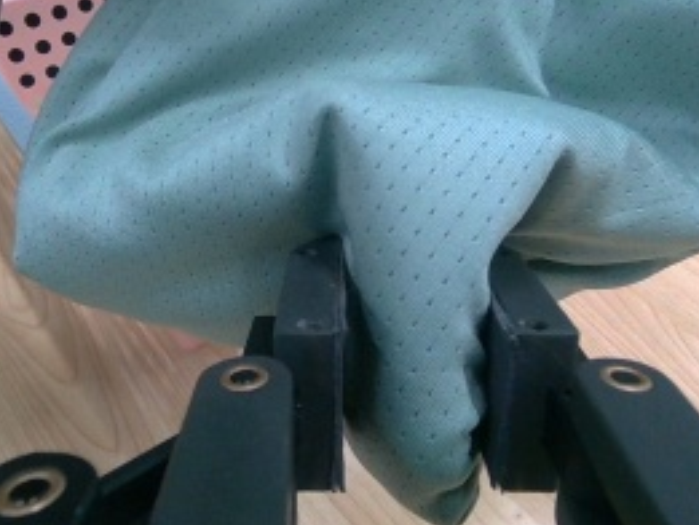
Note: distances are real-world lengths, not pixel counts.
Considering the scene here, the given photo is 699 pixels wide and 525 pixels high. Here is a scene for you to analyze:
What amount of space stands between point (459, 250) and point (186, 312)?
0.165 feet

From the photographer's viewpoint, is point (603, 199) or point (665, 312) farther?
point (665, 312)

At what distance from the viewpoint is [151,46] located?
9.4 cm

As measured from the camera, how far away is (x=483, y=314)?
8.0 centimetres

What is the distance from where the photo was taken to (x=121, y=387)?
251 mm

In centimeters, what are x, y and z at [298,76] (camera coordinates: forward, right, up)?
(9.3, -0.8, 3.0)

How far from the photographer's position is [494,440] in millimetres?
78

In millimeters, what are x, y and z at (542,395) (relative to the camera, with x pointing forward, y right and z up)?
(74, 24, -17)

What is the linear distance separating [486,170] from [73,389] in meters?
0.228

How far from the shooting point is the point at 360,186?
8.3cm

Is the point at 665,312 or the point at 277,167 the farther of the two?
the point at 665,312

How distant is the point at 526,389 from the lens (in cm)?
7.4

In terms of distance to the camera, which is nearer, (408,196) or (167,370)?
(408,196)

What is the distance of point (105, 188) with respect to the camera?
0.094 meters

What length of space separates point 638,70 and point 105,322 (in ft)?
0.812

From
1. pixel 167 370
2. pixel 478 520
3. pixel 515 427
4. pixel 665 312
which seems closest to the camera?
pixel 515 427

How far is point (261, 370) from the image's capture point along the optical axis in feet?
0.227

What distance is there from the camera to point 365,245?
3.29 inches

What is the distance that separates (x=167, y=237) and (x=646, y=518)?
0.244 feet

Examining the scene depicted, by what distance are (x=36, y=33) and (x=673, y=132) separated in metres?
0.342

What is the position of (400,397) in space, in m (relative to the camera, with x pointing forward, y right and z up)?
(0.079, 0.007, -0.018)

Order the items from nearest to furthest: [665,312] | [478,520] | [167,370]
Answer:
[478,520], [167,370], [665,312]
